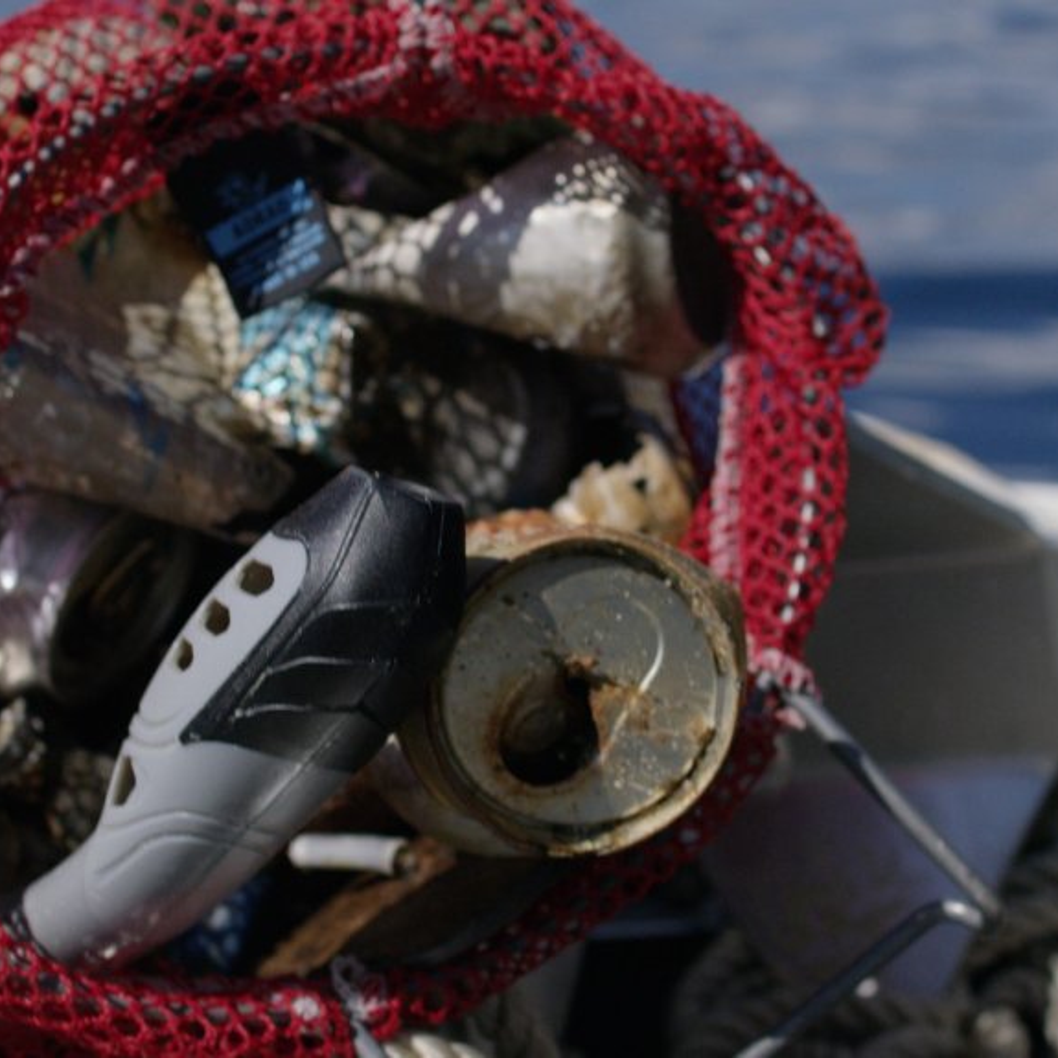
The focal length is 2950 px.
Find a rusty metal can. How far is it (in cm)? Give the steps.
Position in the image: (569, 698)
Opposite edges: (435, 832), (698, 565)
Span in the image = √((698 − 435)² + (832 − 565)²) = 375 px
Real span ≈ 6.3 cm
Distance = focal length × real span / span in the image = 2950 × 6.3 / 375 = 49.6 cm
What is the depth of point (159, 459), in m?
0.552
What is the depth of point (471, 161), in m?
0.598
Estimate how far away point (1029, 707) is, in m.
0.675
